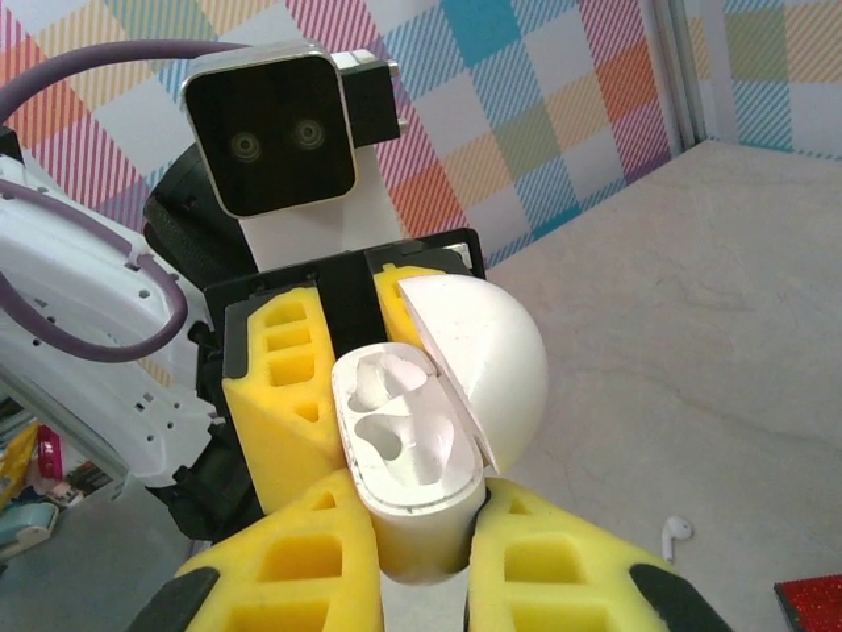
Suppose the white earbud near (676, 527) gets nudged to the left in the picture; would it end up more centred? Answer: Yes.
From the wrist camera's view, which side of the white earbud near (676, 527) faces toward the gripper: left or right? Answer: Left.
